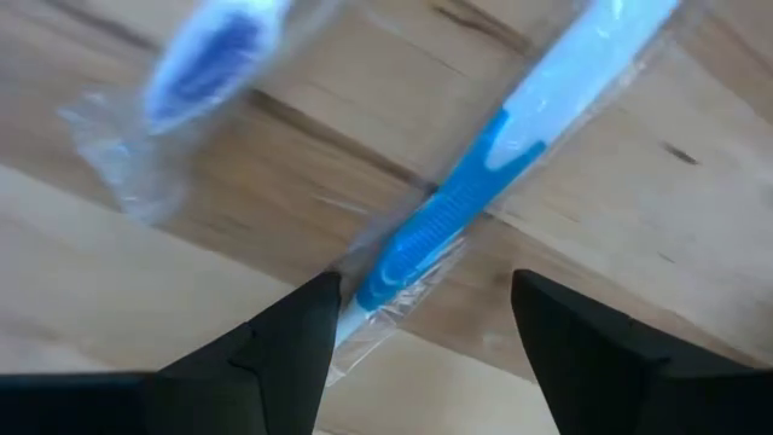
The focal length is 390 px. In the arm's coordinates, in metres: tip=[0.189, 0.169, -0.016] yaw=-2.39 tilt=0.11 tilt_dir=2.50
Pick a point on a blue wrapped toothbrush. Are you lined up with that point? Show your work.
Blue wrapped toothbrush: pixel (453, 207)
Spot straight below the gripper: (433, 284)
Error right in the image ≈ 0.003 m
Error up in the image ≈ 0.026 m
Image right, in the arm's axes = (cos(yaw), sin(yaw)) = (cos(-2.39), sin(-2.39)) = (-0.731, -0.683)
Image up, in the arm's axes = (-sin(yaw), cos(yaw)) = (0.683, -0.731)
Move = error right * image right + error up * image up = 0.003 * (-0.731, -0.683) + 0.026 * (0.683, -0.731) = (0.016, -0.021) m
New position = tip + move = (0.189, 0.169) + (0.016, -0.021) = (0.205, 0.148) m
Length of the move = sqrt(0.016^2 + (-0.021)^2) = 0.026 m
Lined up (within 0.02 m)? 0.026 >= 0.02, so no
